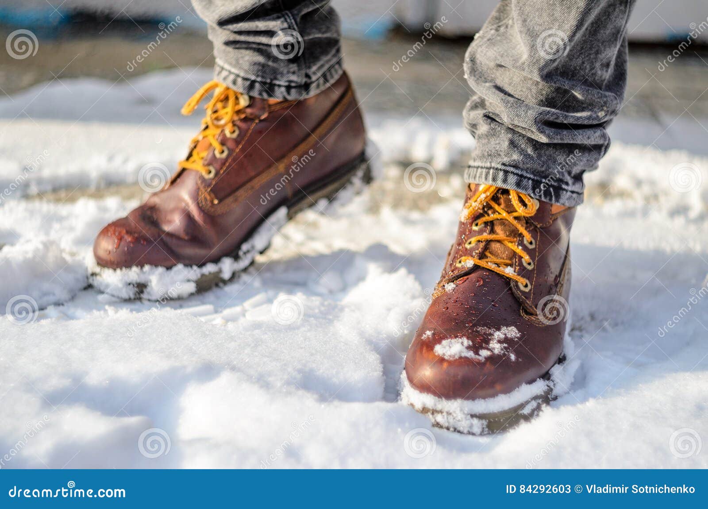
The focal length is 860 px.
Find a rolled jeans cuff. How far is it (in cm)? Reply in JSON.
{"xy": [276, 85], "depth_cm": 77.6}
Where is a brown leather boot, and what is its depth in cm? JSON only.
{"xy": [240, 183], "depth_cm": 78.3}
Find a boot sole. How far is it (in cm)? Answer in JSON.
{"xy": [246, 248], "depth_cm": 80.1}
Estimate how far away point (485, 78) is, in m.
0.71
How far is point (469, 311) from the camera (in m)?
0.67
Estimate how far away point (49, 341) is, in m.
0.68
